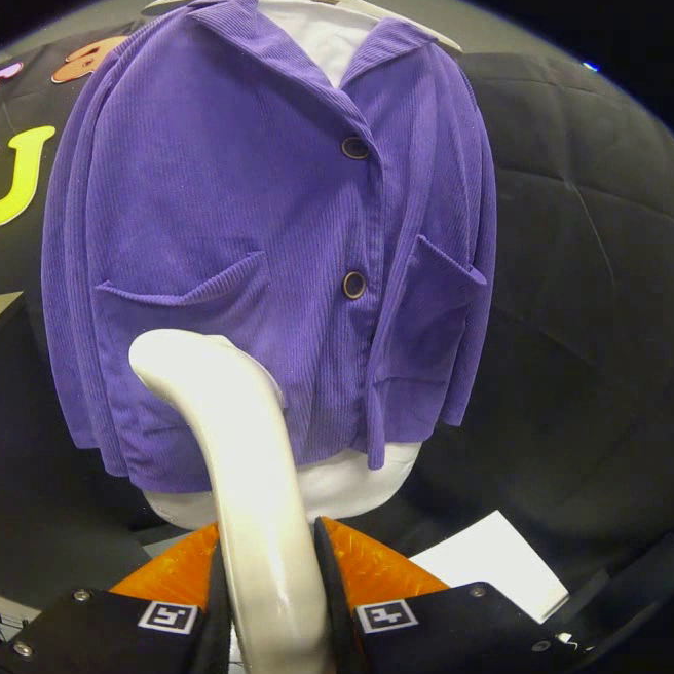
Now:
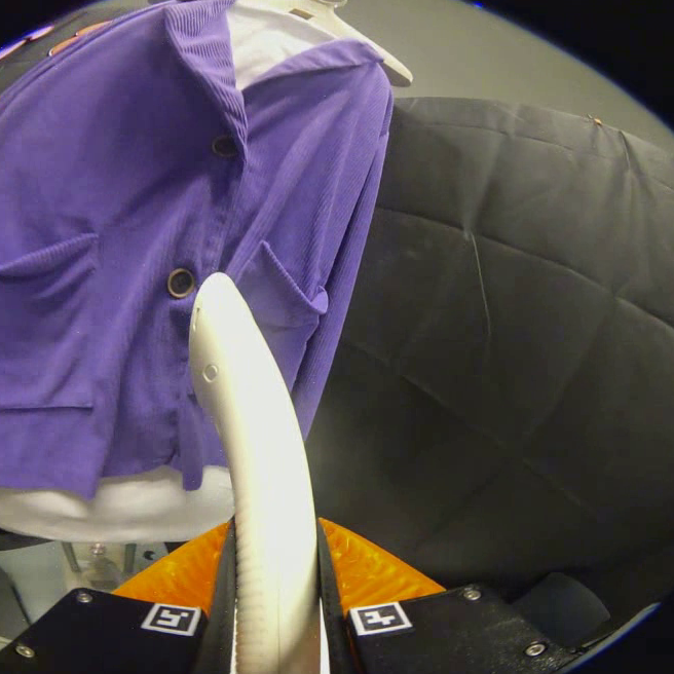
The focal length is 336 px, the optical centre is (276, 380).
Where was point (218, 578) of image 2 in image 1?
on the gripper
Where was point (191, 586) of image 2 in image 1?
on the gripper
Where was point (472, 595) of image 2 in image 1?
on the gripper
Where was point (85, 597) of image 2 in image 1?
on the gripper
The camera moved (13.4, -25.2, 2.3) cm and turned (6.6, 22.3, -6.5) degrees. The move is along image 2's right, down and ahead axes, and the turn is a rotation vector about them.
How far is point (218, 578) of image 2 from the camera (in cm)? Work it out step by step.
In image 1: it moves with the camera, so can't triangulate
Depth by eye ~ 8.9 cm
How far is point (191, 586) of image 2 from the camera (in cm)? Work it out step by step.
In image 1: it moves with the camera, so can't triangulate
Depth by eye ~ 8.4 cm
